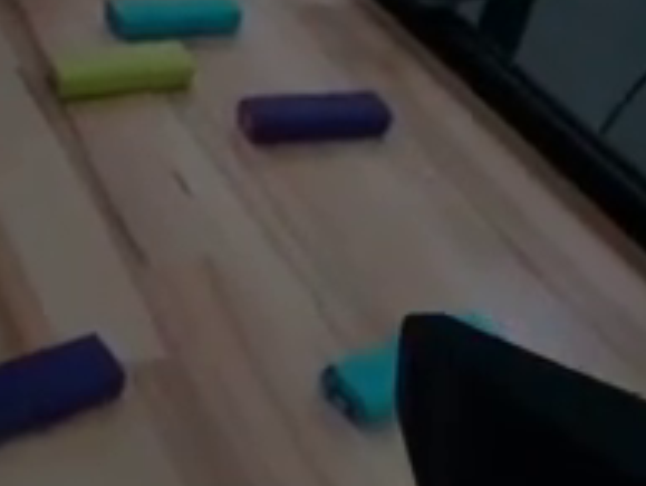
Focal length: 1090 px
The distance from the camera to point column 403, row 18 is 68.1 cm.
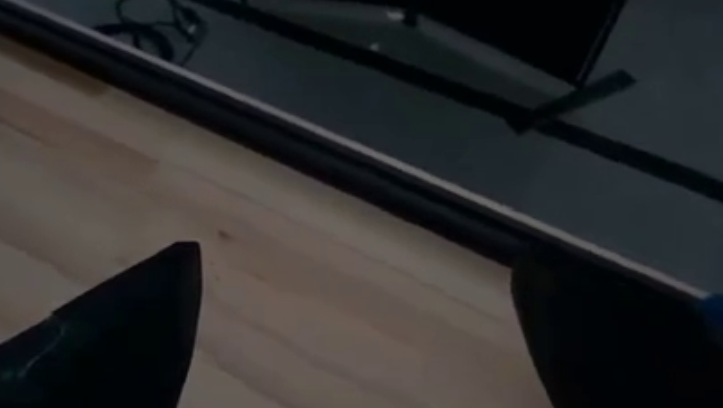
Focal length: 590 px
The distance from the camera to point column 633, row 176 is 153.0 cm.
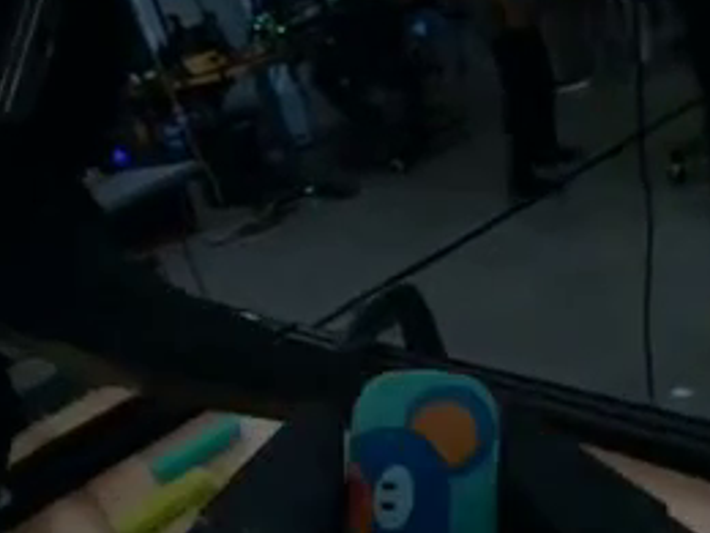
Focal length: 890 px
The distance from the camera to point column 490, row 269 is 316.7 cm.
